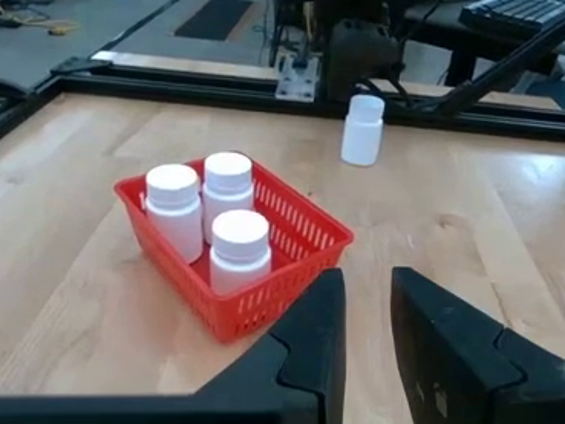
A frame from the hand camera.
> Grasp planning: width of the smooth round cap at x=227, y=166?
Around 33 millimetres
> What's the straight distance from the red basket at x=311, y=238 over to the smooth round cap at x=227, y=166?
Around 84 millimetres
